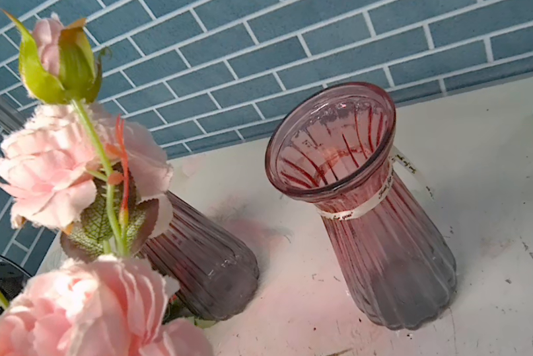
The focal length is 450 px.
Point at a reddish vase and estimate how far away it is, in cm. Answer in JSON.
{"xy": [374, 231], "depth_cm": 34.7}
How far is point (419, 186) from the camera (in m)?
0.53
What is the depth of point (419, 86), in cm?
61.5
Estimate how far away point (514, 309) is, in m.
0.41
